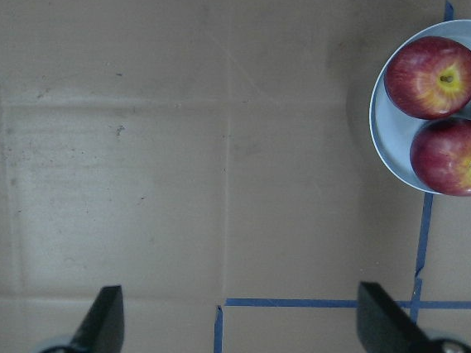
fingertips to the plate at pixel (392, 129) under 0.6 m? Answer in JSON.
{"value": true}
